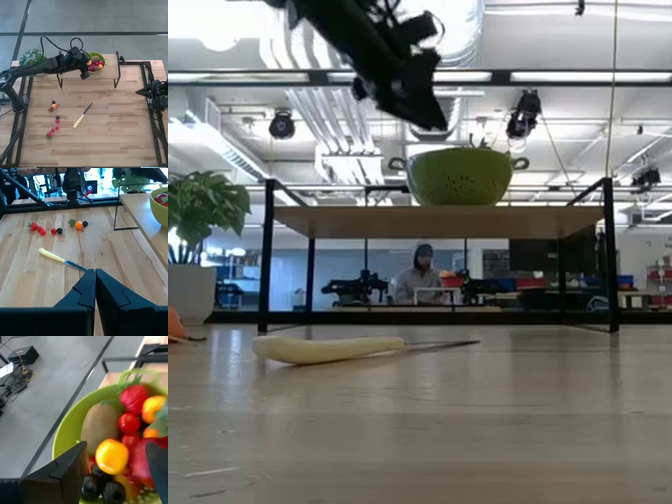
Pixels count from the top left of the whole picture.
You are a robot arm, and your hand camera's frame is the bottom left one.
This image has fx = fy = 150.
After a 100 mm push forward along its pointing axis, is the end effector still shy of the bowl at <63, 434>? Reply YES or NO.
NO.

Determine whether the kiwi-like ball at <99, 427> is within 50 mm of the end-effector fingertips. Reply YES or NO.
NO.

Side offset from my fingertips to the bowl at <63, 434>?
Left 61 mm.

